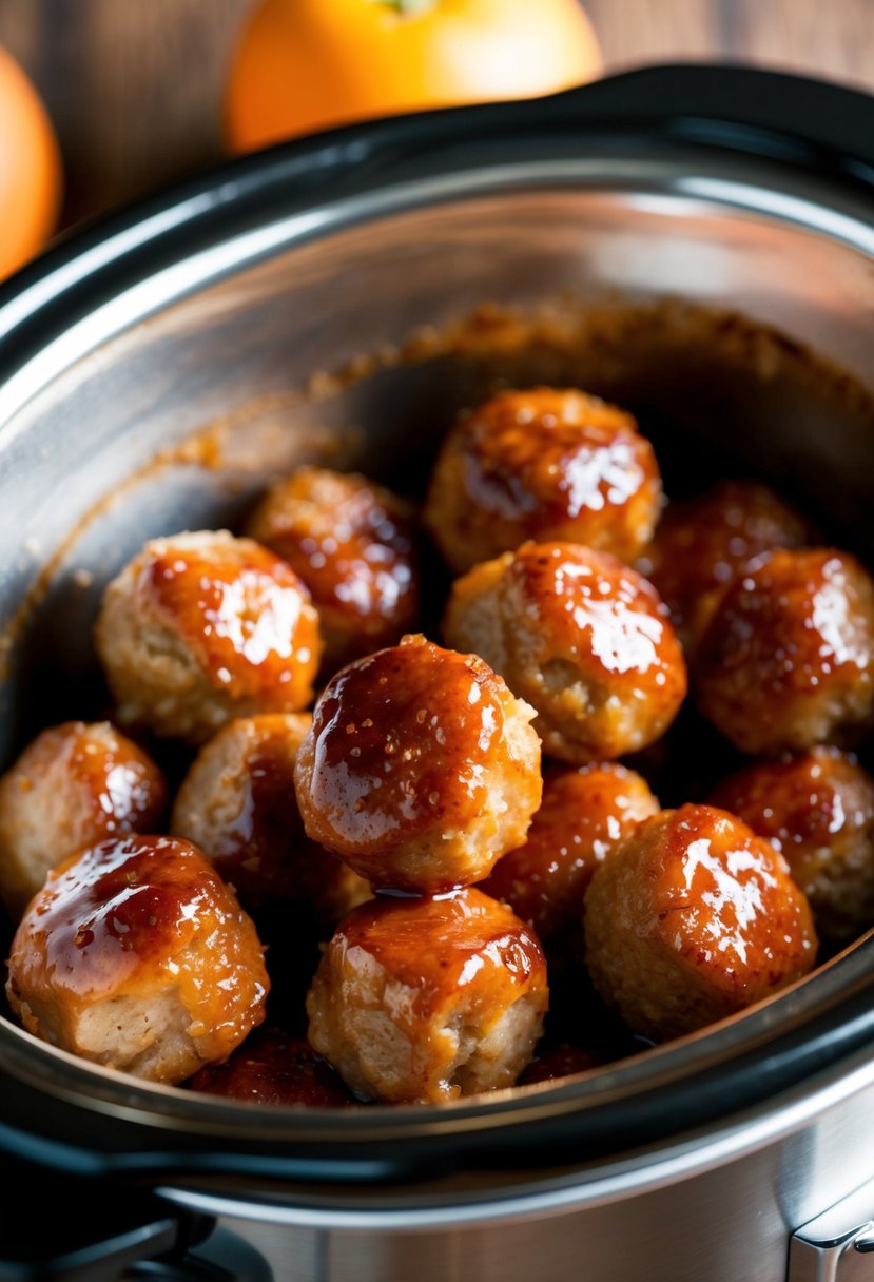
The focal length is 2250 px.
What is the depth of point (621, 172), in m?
0.432
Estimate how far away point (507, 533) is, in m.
0.413
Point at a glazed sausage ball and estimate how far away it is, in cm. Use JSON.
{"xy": [418, 770], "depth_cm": 33.8}
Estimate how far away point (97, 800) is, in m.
0.381
